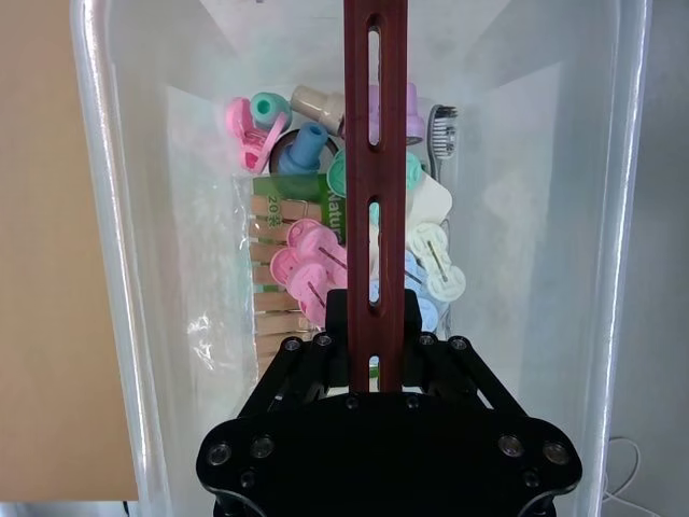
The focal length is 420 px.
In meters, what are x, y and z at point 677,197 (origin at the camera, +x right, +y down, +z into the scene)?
(0.721, -0.133, 0.899)

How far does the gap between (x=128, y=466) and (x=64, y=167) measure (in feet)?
1.048

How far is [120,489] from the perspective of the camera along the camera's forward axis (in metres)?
0.463

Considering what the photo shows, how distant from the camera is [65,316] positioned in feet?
1.336

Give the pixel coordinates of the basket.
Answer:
(141,270)

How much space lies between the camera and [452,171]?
12.84 inches

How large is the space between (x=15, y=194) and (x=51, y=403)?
0.216m

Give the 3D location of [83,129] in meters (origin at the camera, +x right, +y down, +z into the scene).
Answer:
(-0.222, -0.111, 0.359)

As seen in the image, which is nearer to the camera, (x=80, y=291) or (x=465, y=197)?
(x=465, y=197)

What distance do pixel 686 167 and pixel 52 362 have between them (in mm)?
1155

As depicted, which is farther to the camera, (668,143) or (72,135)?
(668,143)

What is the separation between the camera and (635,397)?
40.38 inches

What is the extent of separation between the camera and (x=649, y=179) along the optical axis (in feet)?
2.925

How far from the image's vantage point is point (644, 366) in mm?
1003

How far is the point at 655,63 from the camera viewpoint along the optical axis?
0.834 meters

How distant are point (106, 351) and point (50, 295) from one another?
0.075 m

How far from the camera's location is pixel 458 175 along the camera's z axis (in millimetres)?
326

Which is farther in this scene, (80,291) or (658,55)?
(658,55)

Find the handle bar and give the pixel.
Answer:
(376, 162)
